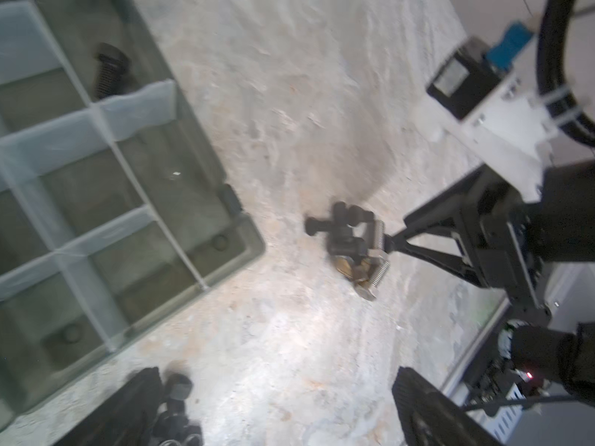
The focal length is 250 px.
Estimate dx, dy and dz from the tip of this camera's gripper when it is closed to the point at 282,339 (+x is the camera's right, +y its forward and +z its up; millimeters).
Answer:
(-9, 169, -62)

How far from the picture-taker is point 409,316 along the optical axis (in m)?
0.335

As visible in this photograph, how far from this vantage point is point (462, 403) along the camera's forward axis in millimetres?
351

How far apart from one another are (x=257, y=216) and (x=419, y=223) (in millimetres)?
154

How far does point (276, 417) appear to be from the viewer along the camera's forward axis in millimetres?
247

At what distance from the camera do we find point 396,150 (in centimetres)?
36.1

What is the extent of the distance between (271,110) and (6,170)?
228 mm

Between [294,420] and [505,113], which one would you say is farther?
[294,420]

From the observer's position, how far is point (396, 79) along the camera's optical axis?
0.377 meters

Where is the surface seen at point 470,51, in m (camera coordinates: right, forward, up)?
(0.103, 0.163, 0.095)

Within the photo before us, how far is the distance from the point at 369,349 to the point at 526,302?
0.575 feet

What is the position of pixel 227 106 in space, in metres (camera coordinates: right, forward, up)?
(-0.076, 0.267, 0.116)

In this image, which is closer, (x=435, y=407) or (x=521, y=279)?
(x=435, y=407)

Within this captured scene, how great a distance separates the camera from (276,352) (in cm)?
25.6

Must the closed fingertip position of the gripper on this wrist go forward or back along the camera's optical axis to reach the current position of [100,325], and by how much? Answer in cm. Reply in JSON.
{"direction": "forward", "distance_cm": 6.3}

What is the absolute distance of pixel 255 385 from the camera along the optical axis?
0.796 ft

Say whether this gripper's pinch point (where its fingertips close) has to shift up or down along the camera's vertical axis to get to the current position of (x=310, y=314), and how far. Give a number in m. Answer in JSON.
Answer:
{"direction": "down", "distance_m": 0.042}

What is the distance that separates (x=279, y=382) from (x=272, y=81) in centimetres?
31.1

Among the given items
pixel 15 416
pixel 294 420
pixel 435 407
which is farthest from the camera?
pixel 294 420

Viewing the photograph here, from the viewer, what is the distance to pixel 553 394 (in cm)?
42.9

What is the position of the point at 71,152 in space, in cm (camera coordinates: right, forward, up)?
(-18.4, 19.0, 5.3)

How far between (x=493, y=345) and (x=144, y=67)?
546 millimetres

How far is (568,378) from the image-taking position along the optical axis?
31.9 centimetres

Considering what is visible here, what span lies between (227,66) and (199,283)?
0.217 m

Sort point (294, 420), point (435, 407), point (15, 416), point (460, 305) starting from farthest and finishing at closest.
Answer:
point (460, 305)
point (294, 420)
point (15, 416)
point (435, 407)

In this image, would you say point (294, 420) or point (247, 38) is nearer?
point (294, 420)

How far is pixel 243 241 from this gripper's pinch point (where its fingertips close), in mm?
172
